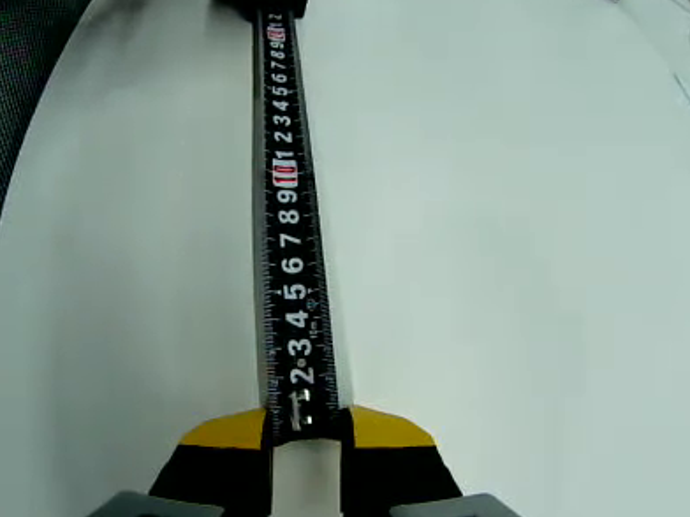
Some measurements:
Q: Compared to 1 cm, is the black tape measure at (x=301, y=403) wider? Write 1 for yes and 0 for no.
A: 1
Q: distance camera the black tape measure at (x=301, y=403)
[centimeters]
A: ~10.6 cm.
